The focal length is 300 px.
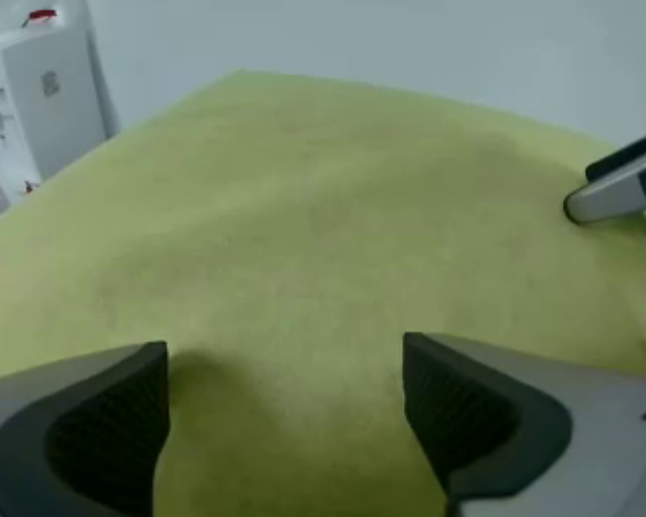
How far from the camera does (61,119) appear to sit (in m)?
0.570

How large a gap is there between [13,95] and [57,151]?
19.7 centimetres

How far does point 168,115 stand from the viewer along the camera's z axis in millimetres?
265

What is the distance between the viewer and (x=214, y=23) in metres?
0.514

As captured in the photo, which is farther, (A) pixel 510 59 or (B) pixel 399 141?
(A) pixel 510 59

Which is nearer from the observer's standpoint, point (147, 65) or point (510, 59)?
point (510, 59)

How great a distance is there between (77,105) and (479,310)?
0.980 m

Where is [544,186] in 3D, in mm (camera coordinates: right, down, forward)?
(201, -57, 241)

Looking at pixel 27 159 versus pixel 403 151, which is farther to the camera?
pixel 27 159

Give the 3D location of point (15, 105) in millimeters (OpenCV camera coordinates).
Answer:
(-707, -321, 430)

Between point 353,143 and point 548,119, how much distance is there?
1.905 ft

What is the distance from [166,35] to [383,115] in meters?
0.618

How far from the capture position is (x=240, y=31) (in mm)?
524

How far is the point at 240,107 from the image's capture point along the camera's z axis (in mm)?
295

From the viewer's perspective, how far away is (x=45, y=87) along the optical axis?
488 mm

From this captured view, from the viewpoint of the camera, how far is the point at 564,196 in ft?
0.767

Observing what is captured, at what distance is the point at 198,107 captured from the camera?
286mm

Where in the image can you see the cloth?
(300, 192)
